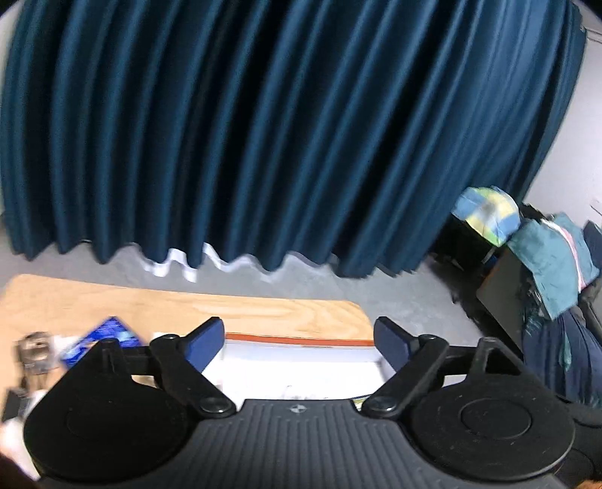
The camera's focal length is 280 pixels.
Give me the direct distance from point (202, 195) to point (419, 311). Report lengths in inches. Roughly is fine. Approx. 39 in
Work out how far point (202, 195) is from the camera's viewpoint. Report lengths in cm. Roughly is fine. Approx. 79 cm
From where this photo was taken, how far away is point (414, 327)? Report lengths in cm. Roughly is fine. Approx. 102 cm
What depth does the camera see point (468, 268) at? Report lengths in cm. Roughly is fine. Approx. 151 cm
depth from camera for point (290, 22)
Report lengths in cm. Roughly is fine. Approx. 55 cm
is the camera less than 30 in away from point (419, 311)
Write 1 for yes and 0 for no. 0
